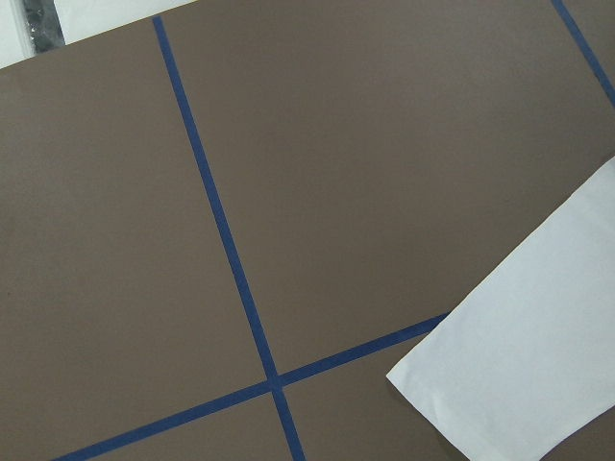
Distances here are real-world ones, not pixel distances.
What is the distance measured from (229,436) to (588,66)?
48.6 cm

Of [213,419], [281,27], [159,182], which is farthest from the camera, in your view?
[281,27]

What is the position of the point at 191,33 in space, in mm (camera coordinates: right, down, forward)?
(-121, -209, 467)

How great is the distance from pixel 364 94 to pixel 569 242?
0.770ft

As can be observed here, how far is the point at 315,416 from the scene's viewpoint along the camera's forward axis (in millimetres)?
378

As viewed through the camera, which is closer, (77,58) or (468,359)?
(468,359)

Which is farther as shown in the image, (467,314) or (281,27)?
(281,27)

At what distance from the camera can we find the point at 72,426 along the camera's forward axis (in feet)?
1.26

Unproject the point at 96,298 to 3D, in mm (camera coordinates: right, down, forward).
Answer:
(-193, 59, 408)

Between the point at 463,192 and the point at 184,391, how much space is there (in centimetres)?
30.8

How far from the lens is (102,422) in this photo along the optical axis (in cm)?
38.4

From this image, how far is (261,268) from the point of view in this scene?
408 mm

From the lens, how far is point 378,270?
0.40 metres

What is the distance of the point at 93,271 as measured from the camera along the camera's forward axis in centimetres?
41.4

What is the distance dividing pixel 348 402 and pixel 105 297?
237 millimetres

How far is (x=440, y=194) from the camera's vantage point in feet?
1.37

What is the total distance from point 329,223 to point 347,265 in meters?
0.04

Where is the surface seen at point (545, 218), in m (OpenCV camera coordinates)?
(0.217, -0.013, 0.409)

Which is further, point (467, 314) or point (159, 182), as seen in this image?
point (159, 182)

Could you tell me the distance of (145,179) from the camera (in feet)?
1.42

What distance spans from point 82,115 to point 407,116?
325mm

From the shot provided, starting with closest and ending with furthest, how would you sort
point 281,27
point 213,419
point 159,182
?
point 213,419 < point 159,182 < point 281,27

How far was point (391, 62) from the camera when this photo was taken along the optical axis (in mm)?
450
